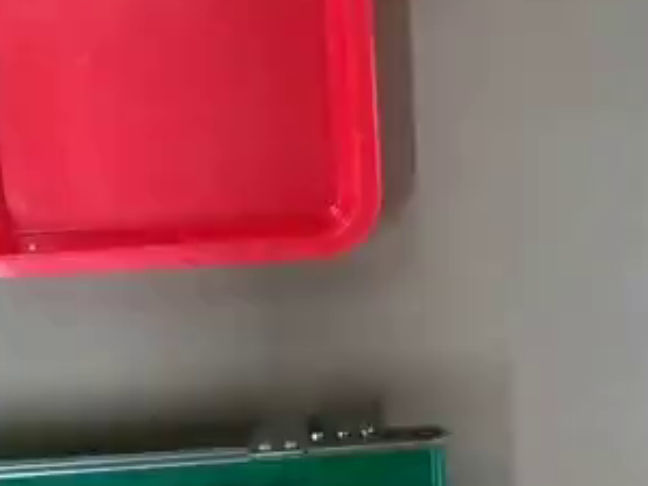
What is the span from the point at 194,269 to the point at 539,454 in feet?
0.830

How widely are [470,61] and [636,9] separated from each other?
0.336 ft

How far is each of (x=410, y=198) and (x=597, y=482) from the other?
225 mm

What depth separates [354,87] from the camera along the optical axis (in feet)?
1.582

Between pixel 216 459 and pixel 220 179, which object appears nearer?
pixel 216 459

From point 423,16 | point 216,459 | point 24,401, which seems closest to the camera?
point 216,459

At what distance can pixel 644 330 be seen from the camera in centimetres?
52.0

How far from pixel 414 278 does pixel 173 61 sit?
196mm

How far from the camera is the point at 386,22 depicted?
50.7 centimetres

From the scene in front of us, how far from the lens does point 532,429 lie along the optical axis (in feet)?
1.739

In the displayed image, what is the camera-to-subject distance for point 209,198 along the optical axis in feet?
1.704

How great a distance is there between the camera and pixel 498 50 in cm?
50.6

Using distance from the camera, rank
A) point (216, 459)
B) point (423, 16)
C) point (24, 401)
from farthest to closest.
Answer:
point (24, 401), point (423, 16), point (216, 459)

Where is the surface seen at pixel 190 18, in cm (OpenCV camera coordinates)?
(-7.8, -13.2, 50.8)

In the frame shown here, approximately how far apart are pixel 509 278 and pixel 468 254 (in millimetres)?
30

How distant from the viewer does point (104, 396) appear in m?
0.539

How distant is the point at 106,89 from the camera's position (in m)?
0.515

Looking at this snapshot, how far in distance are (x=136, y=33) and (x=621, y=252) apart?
1.062 ft

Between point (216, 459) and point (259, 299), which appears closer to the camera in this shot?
point (216, 459)

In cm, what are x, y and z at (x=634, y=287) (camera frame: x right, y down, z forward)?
(19.5, 2.8, 51.8)

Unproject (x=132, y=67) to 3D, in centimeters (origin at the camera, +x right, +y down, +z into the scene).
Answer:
(-11.4, -10.4, 51.3)

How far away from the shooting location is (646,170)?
51.0 centimetres
